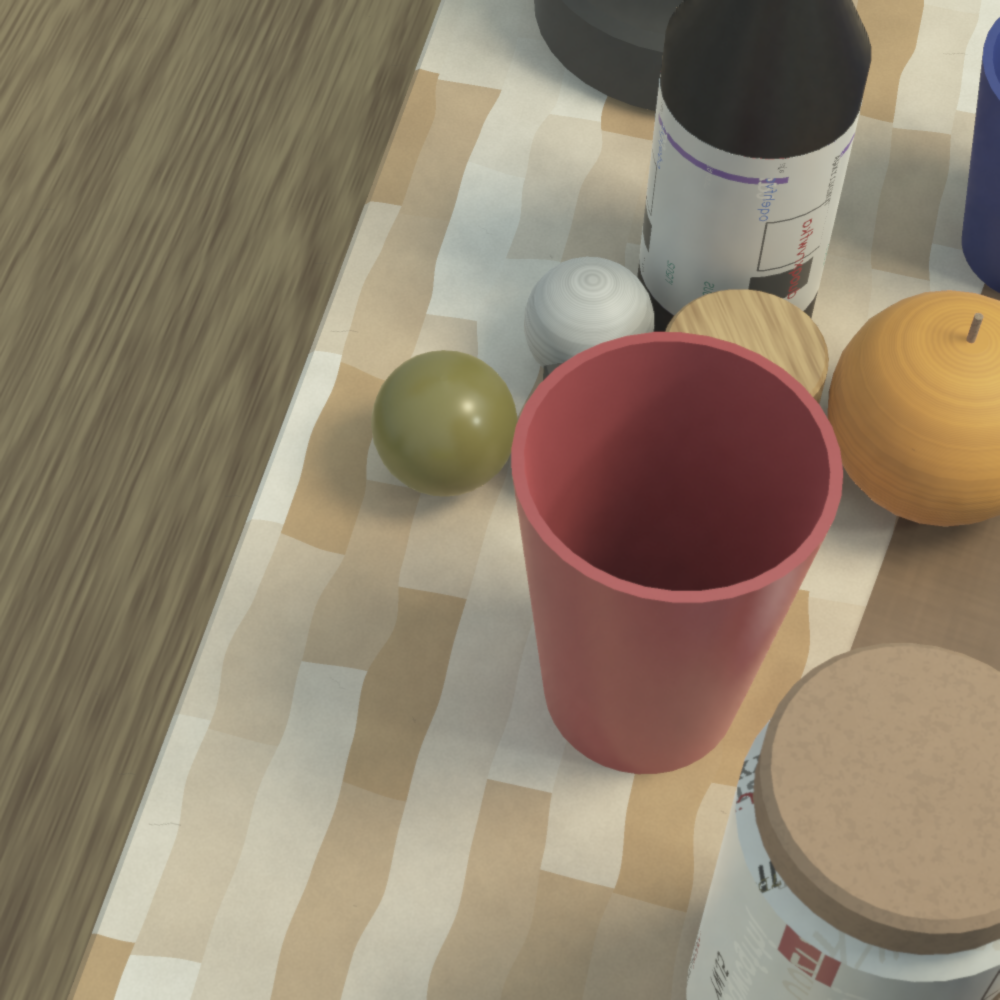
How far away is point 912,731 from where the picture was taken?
1.316ft

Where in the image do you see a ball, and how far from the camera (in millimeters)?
[584, 308], 586 millimeters

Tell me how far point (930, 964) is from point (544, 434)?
16.1 cm

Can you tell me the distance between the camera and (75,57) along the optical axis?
170.9 cm

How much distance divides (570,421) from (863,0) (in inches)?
11.74

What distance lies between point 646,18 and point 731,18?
0.451ft

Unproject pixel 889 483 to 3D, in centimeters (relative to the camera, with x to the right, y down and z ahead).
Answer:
(11.0, -0.5, 55.8)

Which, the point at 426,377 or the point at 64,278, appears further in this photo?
the point at 64,278

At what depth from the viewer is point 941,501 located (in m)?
0.554

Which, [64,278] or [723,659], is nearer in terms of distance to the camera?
[723,659]

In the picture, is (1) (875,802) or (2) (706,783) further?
(2) (706,783)

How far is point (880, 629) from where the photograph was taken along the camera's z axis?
56.9cm

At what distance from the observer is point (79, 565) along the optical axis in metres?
1.419

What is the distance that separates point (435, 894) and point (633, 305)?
0.606 feet

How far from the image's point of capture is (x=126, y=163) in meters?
1.640

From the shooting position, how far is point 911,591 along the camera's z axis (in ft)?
1.890

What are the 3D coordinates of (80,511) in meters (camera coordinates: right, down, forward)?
(-0.306, 0.008, 1.445)

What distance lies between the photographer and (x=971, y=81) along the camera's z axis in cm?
69.6
